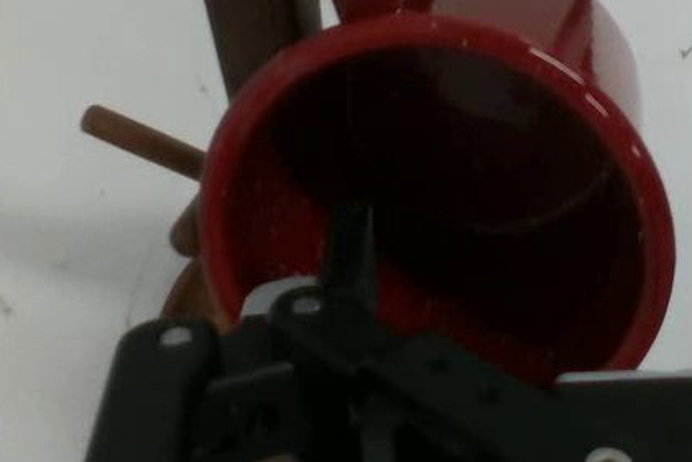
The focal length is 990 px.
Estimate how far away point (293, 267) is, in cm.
24.1
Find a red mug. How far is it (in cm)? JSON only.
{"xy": [467, 101], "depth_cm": 27.4}
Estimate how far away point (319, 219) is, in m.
0.260
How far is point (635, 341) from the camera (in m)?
0.211
